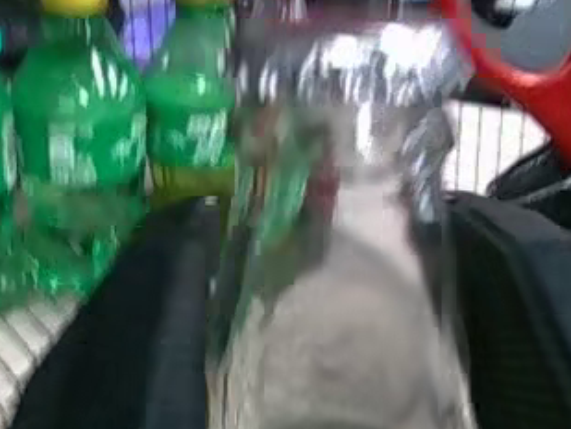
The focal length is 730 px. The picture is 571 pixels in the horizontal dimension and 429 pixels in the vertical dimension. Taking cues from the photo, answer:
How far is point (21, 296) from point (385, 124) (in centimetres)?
31.1

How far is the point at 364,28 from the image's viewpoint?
0.091m

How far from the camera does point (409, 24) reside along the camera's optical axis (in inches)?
3.97

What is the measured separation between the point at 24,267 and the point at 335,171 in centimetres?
29.8

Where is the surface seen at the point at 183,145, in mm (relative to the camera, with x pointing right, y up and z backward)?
(-50, 34, -362)

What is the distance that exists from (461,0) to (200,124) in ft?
0.605

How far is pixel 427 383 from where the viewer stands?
0.303 ft

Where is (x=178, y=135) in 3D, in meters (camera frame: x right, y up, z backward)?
(-0.052, 0.039, -0.360)

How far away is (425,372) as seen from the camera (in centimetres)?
9.2

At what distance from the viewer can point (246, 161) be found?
0.323 feet

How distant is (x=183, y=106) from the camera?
35.5cm

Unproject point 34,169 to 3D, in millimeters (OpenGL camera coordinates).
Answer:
(-115, 21, -334)

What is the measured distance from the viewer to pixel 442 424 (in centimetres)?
9.4

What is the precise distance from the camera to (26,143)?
329 millimetres

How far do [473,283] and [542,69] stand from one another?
0.437 feet

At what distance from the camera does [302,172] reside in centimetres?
9.3
